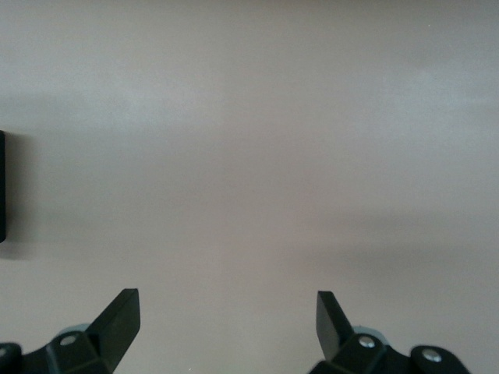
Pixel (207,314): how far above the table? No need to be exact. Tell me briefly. It's 0 mm up.
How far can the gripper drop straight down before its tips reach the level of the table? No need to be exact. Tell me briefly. The tips are 411 mm up.
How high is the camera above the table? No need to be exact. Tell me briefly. It's 566 mm up.
